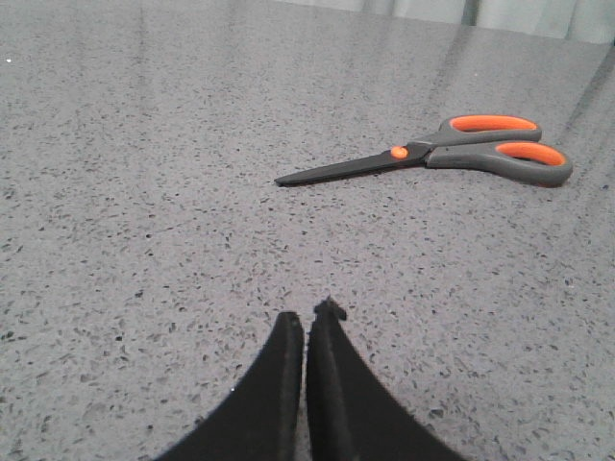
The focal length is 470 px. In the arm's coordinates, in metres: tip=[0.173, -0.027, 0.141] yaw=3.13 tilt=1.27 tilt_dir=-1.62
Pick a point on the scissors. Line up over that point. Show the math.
Scissors: pixel (431, 158)
Spot straight below the gripper: (285, 431)
Offset right in the image ~ 0.083 m
Offset up in the image ~ 0.174 m
Image right, in the arm's axes = (cos(yaw), sin(yaw)) = (cos(3.13), sin(3.13)) = (-1.000, 0.012)
Image up, in the arm's axes = (-sin(yaw), cos(yaw)) = (-0.012, -1.000)
Move = offset right * image right + offset up * image up = 0.083 * (-1.000, 0.012) + 0.174 * (-0.012, -1.000) = (-0.085, -0.173) m
Goal = tip + move = (0.173, -0.027) + (-0.085, -0.173) = (0.088, -0.200) m
Length of the move = sqrt((-0.085)**2 + (-0.173)**2) = 0.193 m
Lined up already (within 0.02 m)? 0.193 >= 0.02, so no
